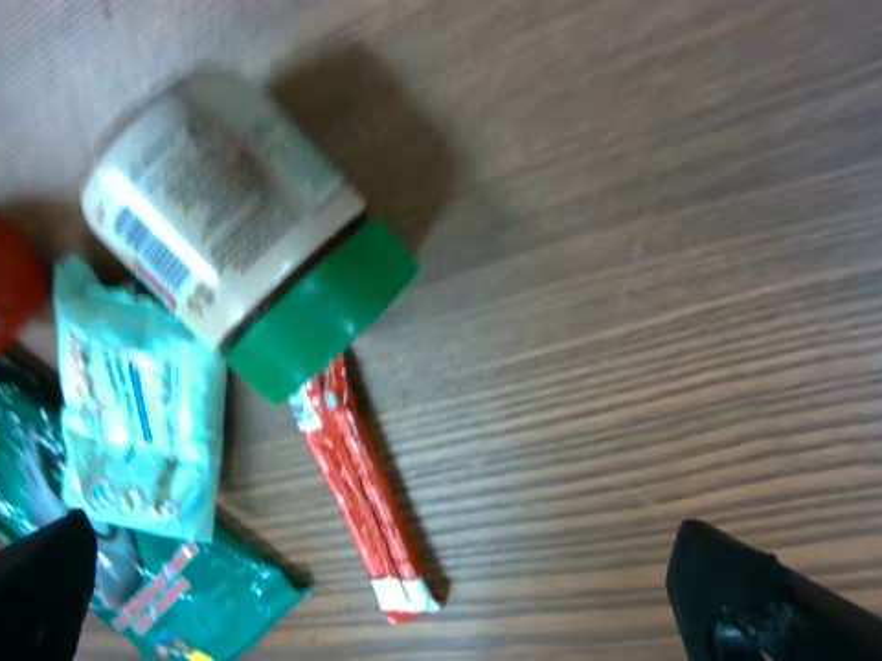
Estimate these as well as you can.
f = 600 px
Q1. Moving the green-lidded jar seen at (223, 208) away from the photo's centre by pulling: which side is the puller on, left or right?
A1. left

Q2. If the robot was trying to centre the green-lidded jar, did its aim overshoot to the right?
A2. yes

